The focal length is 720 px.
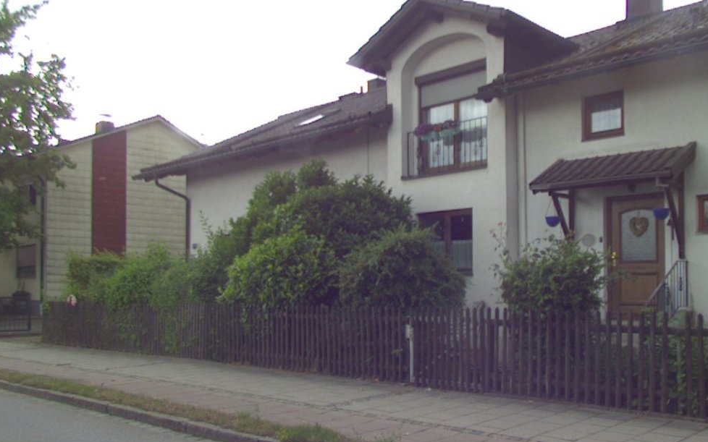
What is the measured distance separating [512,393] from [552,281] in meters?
2.45

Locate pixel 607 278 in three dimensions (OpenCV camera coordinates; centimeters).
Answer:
(293, 64, 820)

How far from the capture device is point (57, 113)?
29.0 m

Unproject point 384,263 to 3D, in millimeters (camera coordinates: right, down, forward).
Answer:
(435, 594, 10173)

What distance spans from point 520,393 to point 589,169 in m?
4.06

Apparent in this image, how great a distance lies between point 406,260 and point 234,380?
3.00 meters

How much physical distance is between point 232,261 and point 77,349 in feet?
15.9

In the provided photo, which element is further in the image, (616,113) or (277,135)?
(277,135)

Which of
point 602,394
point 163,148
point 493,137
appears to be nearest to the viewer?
point 602,394

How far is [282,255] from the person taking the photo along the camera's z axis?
38.2 ft

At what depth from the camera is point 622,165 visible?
11416mm

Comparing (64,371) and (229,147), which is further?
(229,147)

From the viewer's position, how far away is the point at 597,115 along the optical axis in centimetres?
1260

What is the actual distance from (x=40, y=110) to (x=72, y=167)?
360 centimetres

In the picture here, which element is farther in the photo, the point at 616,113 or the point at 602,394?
the point at 616,113

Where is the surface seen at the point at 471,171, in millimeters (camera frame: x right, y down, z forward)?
(2273, -926, 13836)

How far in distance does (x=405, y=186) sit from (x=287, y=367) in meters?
5.33

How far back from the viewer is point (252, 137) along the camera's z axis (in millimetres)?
21038

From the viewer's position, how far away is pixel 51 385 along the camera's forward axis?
10.0 meters

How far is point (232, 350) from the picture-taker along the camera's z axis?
12.2 m

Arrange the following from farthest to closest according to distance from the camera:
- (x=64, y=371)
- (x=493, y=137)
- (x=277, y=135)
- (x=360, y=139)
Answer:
1. (x=277, y=135)
2. (x=360, y=139)
3. (x=493, y=137)
4. (x=64, y=371)

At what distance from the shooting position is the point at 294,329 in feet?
36.4

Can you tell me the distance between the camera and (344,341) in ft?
35.7
